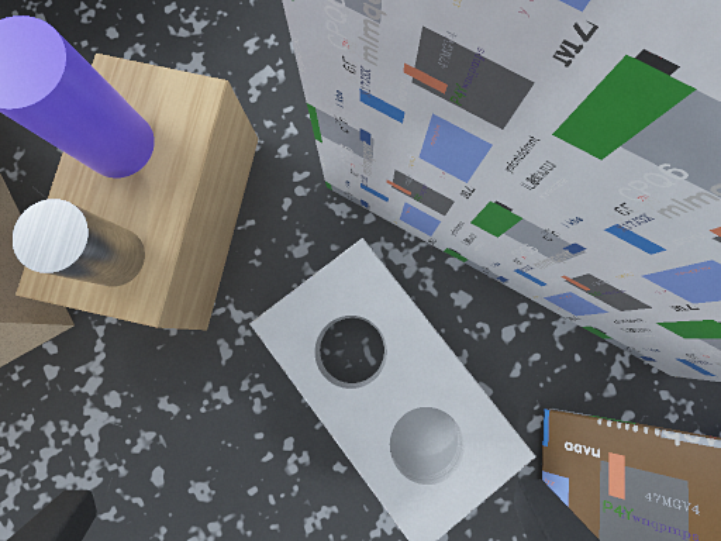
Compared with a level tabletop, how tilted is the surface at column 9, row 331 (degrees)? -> 90
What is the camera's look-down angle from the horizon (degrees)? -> 82
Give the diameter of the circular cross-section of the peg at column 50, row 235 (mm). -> 17
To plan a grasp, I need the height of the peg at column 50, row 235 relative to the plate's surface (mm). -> 27
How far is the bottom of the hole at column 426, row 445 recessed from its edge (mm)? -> 10
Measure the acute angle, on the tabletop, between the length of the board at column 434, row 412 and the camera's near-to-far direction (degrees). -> 36
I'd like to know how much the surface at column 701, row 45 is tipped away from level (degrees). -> 90
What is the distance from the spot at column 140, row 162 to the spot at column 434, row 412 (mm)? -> 120
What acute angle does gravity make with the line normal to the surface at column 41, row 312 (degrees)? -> 90
